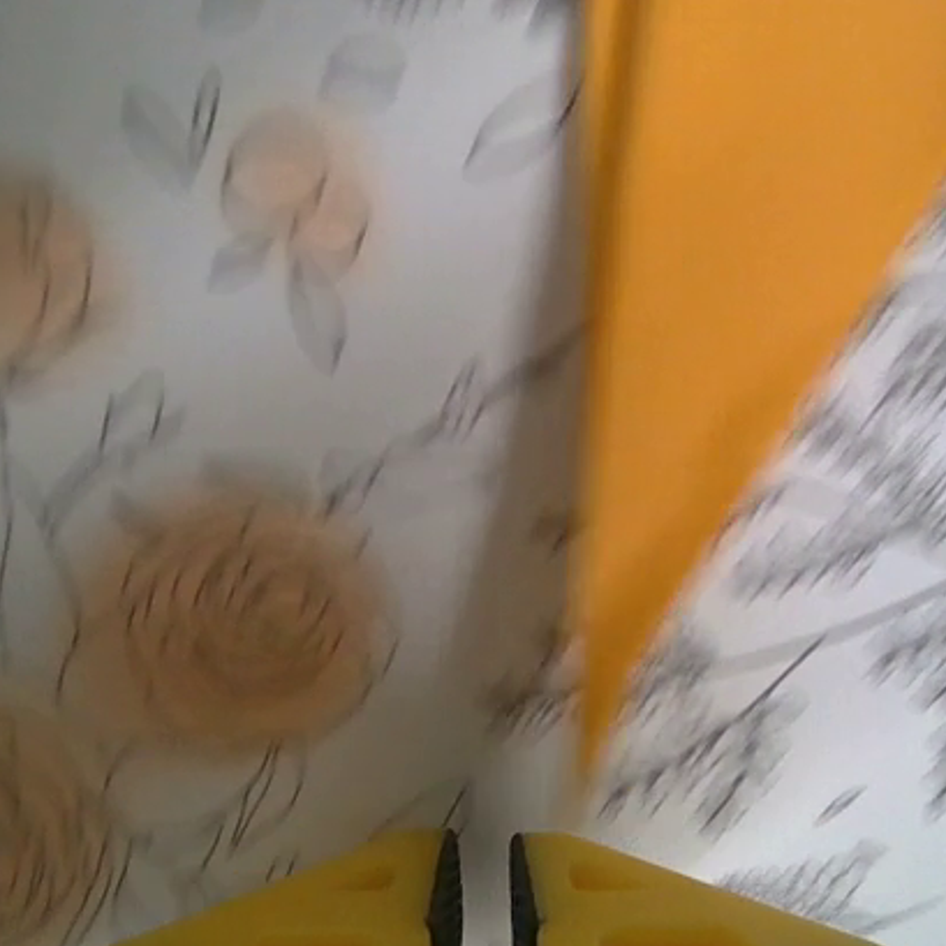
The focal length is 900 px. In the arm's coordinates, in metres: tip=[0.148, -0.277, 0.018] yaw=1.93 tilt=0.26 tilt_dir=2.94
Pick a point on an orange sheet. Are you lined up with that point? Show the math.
Orange sheet: pixel (775, 130)
Going straight down, the gripper lands at: (476, 839)
Gap right in the picture ≈ 0.029 m
Gap up in the picture ≈ 0.072 m
Picture right, in the arm's axes = (cos(yaw), sin(yaw)) = (cos(1.93), sin(1.93)) = (-0.352, 0.936)
Picture up, in the arm's axes = (-sin(yaw), cos(yaw)) = (-0.936, -0.352)
Move = gap right · picture right + gap up · picture up = 0.029 · (-0.352, 0.936) + 0.072 · (-0.936, -0.352) = (-0.078, 0.002) m
New position = tip + move = (0.148, -0.277) + (-0.078, 0.002) = (0.070, -0.275) m
Distance to move = √((-0.078)² + 0.002²) = 0.078 m
Lined up (within 0.02 m)? 0.078 ≥ 0.02, so no
